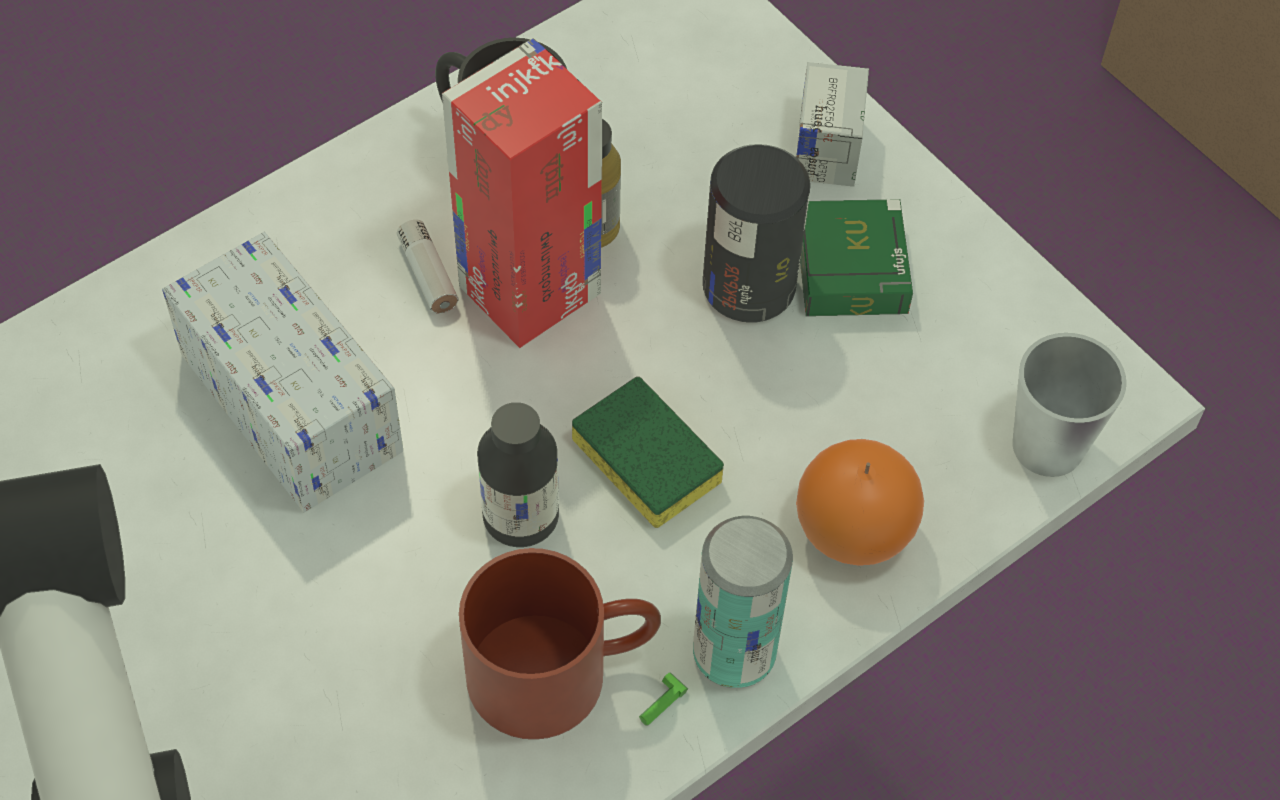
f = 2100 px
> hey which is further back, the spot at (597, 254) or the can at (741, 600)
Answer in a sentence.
Comparing how far the spot at (597, 254) and the can at (741, 600) are from the camera, the farther is the spot at (597, 254).
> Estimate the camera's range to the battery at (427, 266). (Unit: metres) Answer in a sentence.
The range from the camera to the battery at (427, 266) is 1.46 metres.
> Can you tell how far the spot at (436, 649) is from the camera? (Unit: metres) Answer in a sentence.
The camera sees the spot at (436, 649) at a depth of 1.33 metres.
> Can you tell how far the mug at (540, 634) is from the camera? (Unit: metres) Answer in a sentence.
From where the picture was taken, the mug at (540, 634) is about 1.33 metres away.
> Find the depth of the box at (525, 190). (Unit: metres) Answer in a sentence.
The distance between the lens and the box at (525, 190) is 1.31 metres.
